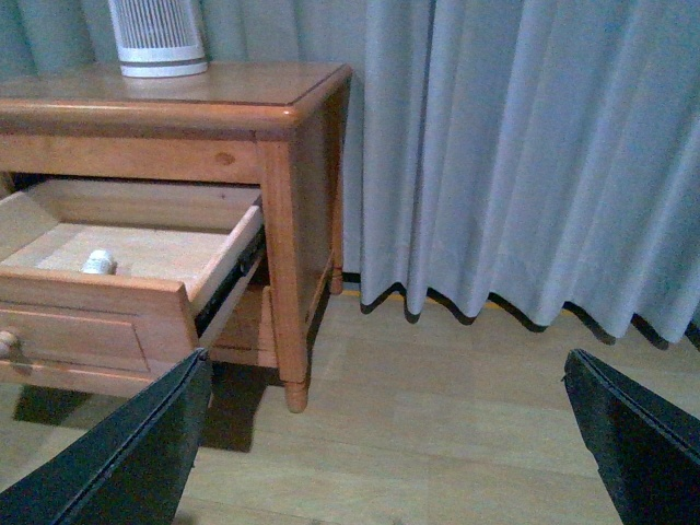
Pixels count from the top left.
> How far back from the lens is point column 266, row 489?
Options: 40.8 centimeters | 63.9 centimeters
63.9 centimeters
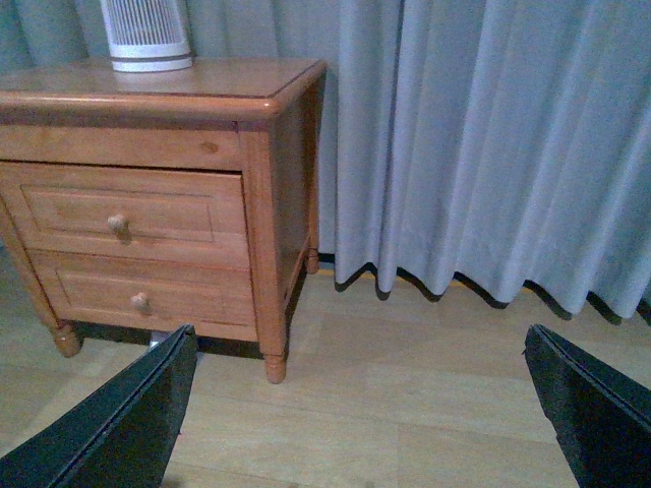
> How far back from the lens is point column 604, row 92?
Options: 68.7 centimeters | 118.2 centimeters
68.7 centimeters
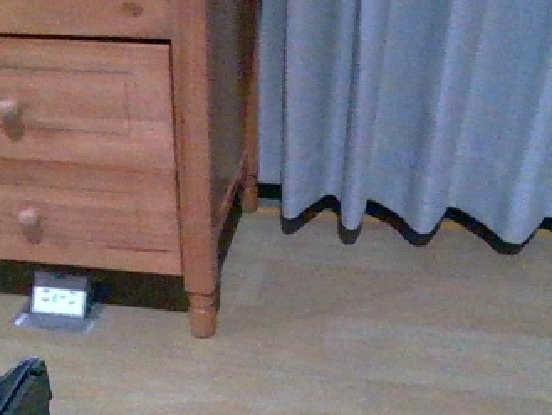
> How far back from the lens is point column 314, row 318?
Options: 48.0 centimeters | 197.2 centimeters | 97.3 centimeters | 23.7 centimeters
97.3 centimeters
